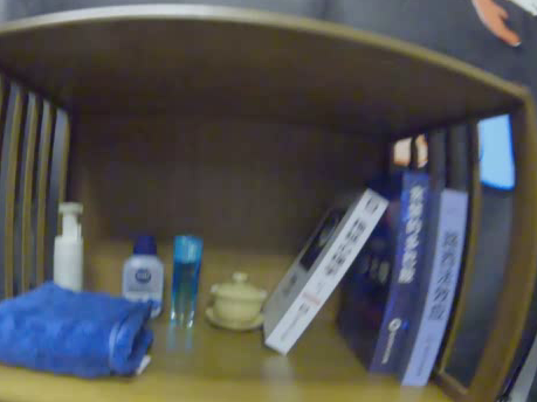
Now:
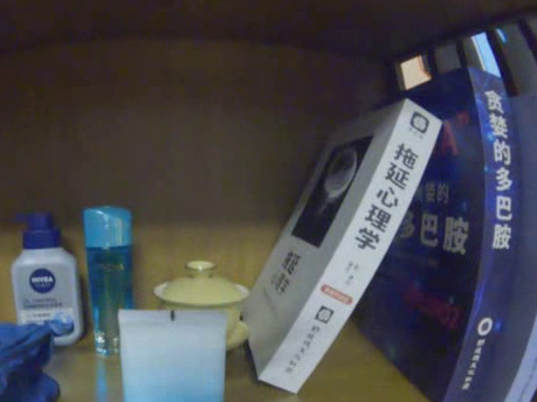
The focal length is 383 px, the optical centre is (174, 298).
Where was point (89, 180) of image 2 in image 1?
[174, 212]
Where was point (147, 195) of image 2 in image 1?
[211, 226]
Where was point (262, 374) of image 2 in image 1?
[267, 341]
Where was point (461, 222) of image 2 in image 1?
[386, 265]
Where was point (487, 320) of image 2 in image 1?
[396, 322]
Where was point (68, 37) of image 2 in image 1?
[168, 111]
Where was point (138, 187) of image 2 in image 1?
[206, 220]
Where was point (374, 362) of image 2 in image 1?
[339, 345]
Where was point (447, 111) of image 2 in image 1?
[392, 197]
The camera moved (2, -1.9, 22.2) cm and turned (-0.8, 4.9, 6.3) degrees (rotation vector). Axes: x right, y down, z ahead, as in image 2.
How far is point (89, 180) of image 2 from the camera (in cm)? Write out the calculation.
Match in image 1: (174, 212)
Lens distortion: too large to triangulate
Estimated depth ≈ 37.0 cm
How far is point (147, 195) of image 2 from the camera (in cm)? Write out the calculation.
Match in image 1: (211, 226)
Lens distortion: too large to triangulate
Estimated depth ≈ 37.7 cm
